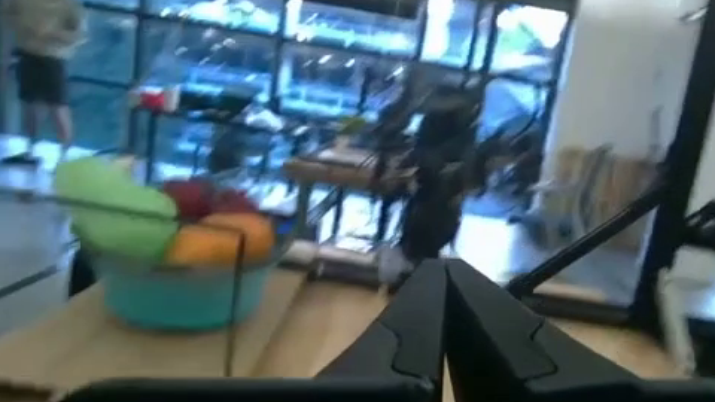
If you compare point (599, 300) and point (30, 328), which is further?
point (599, 300)

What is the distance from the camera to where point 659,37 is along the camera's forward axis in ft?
11.956

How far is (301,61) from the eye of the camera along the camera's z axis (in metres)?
4.313

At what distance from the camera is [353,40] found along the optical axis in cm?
418.9

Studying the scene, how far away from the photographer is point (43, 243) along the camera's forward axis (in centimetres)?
312.3

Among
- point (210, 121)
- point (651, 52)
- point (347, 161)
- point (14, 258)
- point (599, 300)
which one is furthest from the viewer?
point (210, 121)

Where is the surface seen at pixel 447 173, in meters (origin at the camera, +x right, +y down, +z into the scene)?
(0.109, -0.033, 0.574)

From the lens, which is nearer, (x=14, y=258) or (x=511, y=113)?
(x=14, y=258)

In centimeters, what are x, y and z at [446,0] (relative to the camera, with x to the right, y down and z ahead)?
(75.7, -170.4, 401.9)

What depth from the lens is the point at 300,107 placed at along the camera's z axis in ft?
14.401

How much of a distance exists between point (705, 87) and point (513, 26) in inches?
142.00

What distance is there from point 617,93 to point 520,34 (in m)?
0.932

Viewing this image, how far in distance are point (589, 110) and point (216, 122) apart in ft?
10.651

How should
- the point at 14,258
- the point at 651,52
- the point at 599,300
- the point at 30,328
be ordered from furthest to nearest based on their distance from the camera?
the point at 651,52 > the point at 14,258 > the point at 599,300 > the point at 30,328

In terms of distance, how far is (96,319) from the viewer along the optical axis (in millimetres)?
451

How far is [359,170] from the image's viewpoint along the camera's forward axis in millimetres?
2170

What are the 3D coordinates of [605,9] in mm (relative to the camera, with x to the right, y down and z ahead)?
(2005, -1551, 3686)

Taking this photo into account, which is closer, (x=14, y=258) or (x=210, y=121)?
(x=14, y=258)

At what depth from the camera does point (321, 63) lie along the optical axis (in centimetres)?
429.2

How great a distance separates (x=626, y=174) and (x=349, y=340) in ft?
13.182

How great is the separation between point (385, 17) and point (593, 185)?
87.54 inches

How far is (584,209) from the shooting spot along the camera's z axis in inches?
133.86

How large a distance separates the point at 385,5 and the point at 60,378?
13.836ft
